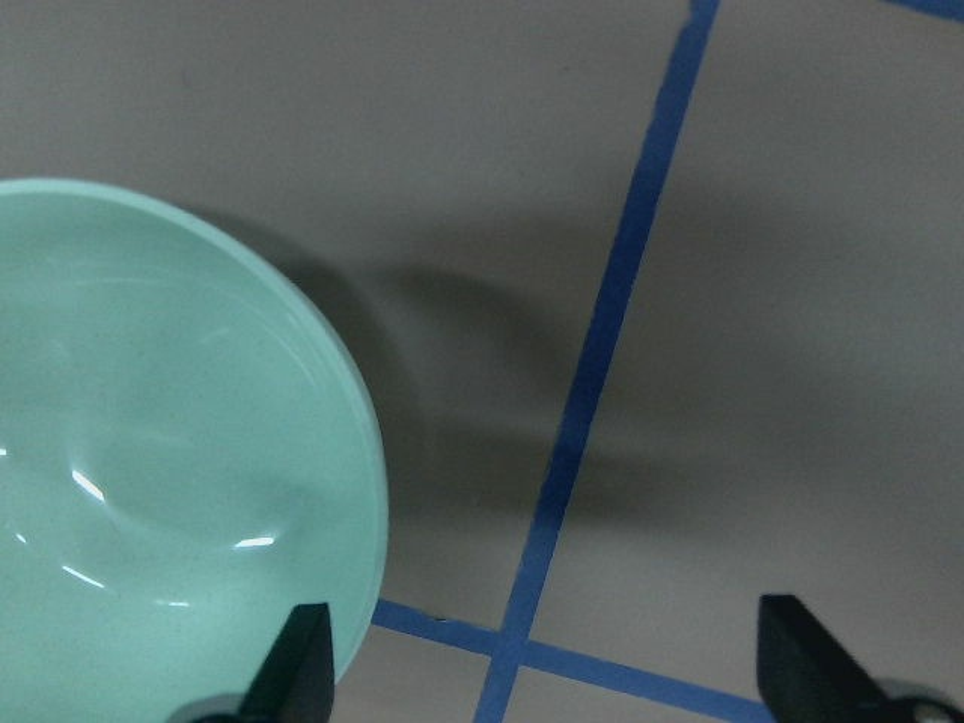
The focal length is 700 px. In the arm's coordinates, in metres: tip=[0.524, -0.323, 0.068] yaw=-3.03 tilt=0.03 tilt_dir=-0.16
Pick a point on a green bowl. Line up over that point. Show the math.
Green bowl: at (192, 467)
Spot straight below the gripper: (532, 522)
Offset right in the picture ≈ -0.107 m
Offset up in the picture ≈ 0.022 m
Picture right, in the arm's axes = (cos(yaw), sin(yaw)) = (cos(-3.03), sin(-3.03)) = (-0.994, -0.111)
Picture up, in the arm's axes = (-sin(yaw), cos(yaw)) = (0.111, -0.994)
Move = offset right * picture right + offset up * picture up = -0.107 * (-0.994, -0.111) + 0.022 * (0.111, -0.994) = (0.109, -0.010) m
New position = tip + move = (0.524, -0.323) + (0.109, -0.010) = (0.633, -0.333) m
Length of the move = sqrt(0.109^2 + (-0.010)^2) = 0.109 m
Lined up to begin with (within 0.02 m)? 0.109 >= 0.02, so no
